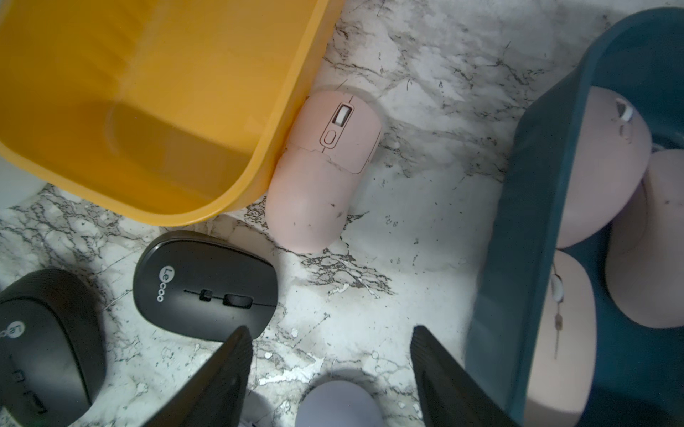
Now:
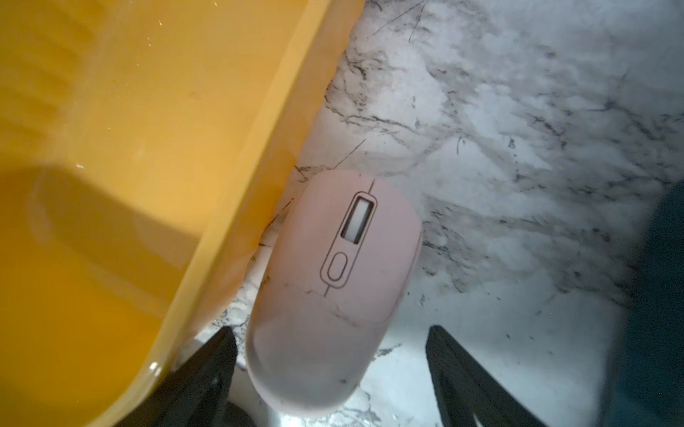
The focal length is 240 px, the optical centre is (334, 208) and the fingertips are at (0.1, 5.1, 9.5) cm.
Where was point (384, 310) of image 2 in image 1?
[358, 165]
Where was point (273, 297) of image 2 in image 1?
[290, 157]
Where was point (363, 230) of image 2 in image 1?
[345, 120]
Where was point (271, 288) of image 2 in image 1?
[289, 153]
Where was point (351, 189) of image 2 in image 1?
[338, 100]
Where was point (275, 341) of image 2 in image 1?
[291, 179]
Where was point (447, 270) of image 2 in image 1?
[399, 164]
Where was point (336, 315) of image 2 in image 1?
[329, 162]
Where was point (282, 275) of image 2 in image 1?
[296, 144]
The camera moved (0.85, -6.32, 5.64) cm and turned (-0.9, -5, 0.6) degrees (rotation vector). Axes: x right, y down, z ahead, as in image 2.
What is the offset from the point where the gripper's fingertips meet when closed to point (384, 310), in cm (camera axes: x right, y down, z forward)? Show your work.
Match in image 1: (358, 165)
Lens distortion: small
Without the rotation = (358, 165) rotated by (0.9, 5, -0.6) degrees = (379, 160)
Disparity in y = 160 − 310 = -150 px
Pixels from centre = 160 − 208 = -48 px
Depth = (focal length × move down − pixels from centre × move ahead) / disparity = (240 × (-6.32) − (-48) × 5.64) / (-150) = (-1516.8 − (-270.72)) / (-150) = -1246.08 / (-150) = 8.3 cm
Right of the camera ≈ 1.8 cm
Down from the camera ≈ 3.3 cm
Offset = (right, down, depth) − fingertips = (1.8, 3.3, 8.3) − (0.1, 5.1, 9.5) = (1.7, -1.8, -1.2) cm
Would closing now pinch that exact spot? no
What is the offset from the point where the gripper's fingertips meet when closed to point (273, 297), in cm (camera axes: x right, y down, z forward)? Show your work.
Match in image 1: (290, 157)
Lens distortion: small
Without the rotation = (290, 157) rotated by (0.9, 5, -0.6) degrees = (311, 154)
Disparity in y = 154 − 297 = -143 px
Pixels from centre = 154 − 208 = -54 px
Depth = (focal length × move down − pixels from centre × move ahead) / disparity = (240 × (-6.32) − (-54) × 5.64) / (-143) = (-1516.8 − (-304.56)) / (-143) = -1212.24 / (-143) = 8.5 cm
Right of the camera ≈ -2.2 cm
Down from the camera ≈ 3.0 cm
Offset = (right, down, depth) − fingertips = (-2.2, 3.0, 8.5) − (0.1, 5.1, 9.5) = (-2.3, -2.1, -1.0) cm
Would closing now pinch that exact spot? no
